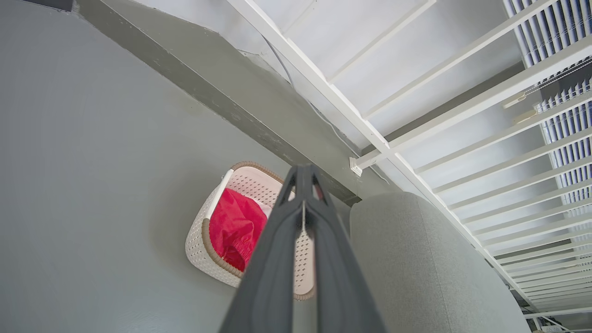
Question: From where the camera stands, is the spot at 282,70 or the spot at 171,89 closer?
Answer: The spot at 171,89

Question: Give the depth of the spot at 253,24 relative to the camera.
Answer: 24.9 inches

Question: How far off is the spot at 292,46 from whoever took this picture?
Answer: 26.6 inches

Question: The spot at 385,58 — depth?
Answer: 35.1 inches

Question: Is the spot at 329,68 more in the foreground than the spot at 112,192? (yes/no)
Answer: No

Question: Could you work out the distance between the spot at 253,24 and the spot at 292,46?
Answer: 5.0 inches

